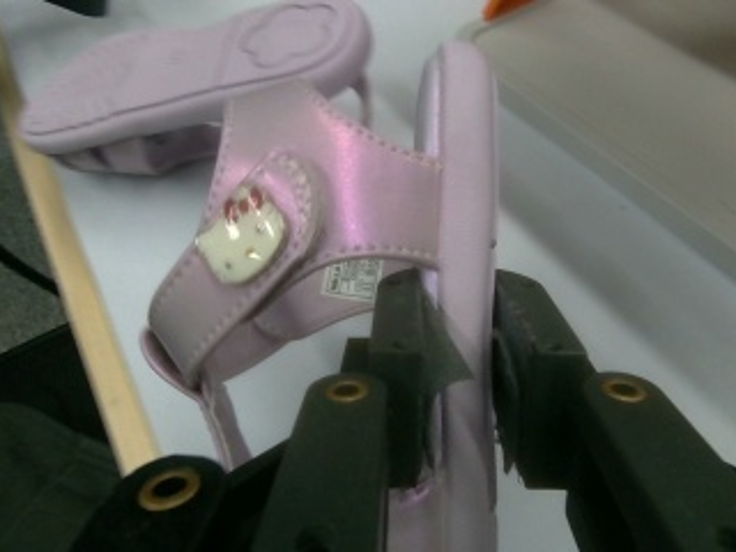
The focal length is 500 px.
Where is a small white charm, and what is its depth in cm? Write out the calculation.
Pixel: (238, 242)
Edge pixels: (214, 272), (273, 204)
Size in pixels = √((273 - 214)² + (272 - 204)²) = 90 px
True size ≈ 1.8 cm
Depth = focal length × true size / size in pixels = 500 × 1.8 / 90 = 10.0 cm
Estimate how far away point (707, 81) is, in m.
0.256
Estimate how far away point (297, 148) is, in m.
0.105
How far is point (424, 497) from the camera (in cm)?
9.2
